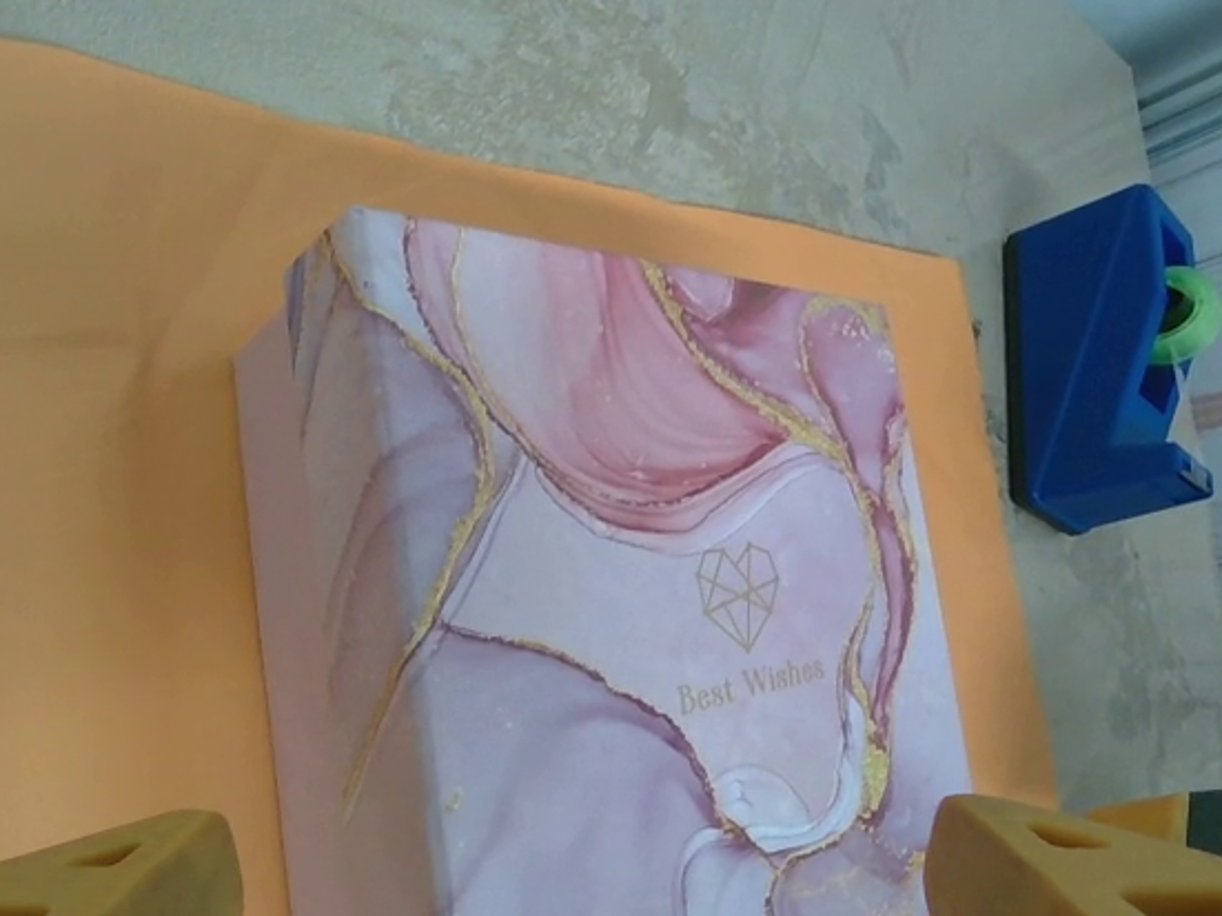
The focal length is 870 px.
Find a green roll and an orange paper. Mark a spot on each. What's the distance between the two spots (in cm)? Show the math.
Green roll: at (1194, 318), depth ≈ 38.9 cm
Orange paper: at (92, 225), depth ≈ 17.4 cm
Offset in the image plane ≈ 38.3 cm
Depth offset = 38.9 - 17.4 = 21.5 cm
Distance = √(offset in the image plane² + depth offset²) = √(38.3² + 21.5²) = 43.9 cm
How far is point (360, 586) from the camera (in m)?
0.138
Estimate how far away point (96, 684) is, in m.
0.162
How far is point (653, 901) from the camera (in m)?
0.148
